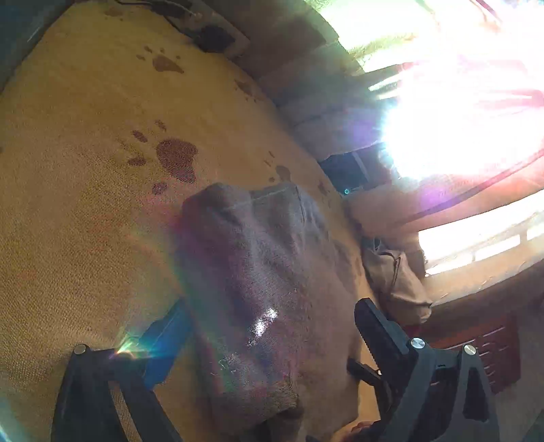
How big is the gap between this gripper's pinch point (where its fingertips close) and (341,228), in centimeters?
31.4

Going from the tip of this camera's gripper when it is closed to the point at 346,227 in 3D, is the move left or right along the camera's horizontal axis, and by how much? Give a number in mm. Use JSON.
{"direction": "right", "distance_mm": 158}

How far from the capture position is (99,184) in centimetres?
9.1

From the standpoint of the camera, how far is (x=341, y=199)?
0.470 m

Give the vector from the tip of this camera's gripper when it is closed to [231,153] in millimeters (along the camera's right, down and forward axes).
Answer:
(-45, -127, 78)

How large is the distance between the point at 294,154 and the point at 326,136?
8.5 centimetres

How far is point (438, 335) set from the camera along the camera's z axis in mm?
797

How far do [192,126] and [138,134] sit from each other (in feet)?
0.212

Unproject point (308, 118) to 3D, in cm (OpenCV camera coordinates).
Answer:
(6.7, -22.9, 34.7)

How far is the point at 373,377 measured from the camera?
0.174 m

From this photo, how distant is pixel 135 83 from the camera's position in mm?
126

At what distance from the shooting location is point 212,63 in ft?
0.818

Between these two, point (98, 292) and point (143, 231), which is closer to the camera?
point (98, 292)

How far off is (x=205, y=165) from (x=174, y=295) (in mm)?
118

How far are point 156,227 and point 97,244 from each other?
4.2 centimetres

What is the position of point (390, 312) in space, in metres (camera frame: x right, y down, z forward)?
(0.328, 0.208, 0.498)

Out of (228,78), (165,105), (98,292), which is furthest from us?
(228,78)

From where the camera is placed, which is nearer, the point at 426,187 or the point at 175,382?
the point at 175,382

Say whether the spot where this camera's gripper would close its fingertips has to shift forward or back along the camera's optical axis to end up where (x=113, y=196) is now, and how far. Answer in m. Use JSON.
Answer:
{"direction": "back", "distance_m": 0.033}

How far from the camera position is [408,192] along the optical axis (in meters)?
0.344

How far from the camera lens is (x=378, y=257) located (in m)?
0.468

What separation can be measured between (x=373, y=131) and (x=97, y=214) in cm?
42.4

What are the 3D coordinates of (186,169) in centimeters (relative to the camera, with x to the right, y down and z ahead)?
(-7.1, -5.6, 15.4)

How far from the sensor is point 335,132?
0.351 meters

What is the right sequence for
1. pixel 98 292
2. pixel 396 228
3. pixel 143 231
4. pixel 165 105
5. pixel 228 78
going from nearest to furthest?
1. pixel 98 292
2. pixel 143 231
3. pixel 165 105
4. pixel 228 78
5. pixel 396 228

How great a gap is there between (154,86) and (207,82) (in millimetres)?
102

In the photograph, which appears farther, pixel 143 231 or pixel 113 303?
pixel 143 231
